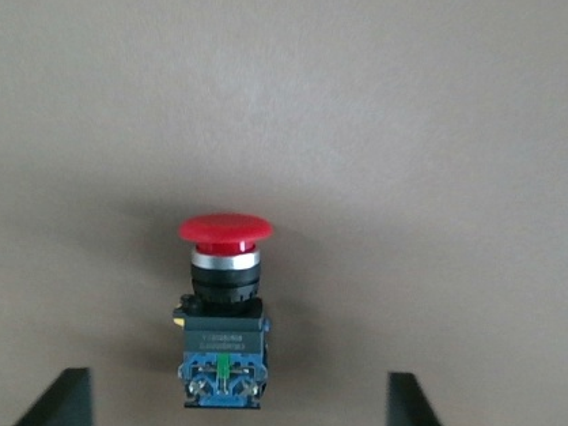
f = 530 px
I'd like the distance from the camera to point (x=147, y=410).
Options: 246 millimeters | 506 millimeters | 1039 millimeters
246 millimeters

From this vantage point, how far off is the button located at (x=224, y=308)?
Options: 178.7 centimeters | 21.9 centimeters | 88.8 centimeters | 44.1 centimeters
21.9 centimeters

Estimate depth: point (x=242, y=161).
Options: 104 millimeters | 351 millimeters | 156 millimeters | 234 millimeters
234 millimeters

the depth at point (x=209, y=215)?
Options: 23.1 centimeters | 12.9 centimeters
23.1 centimeters

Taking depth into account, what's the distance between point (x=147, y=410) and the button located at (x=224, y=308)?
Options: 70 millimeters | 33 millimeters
70 millimeters

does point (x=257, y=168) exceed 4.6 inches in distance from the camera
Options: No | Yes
Yes

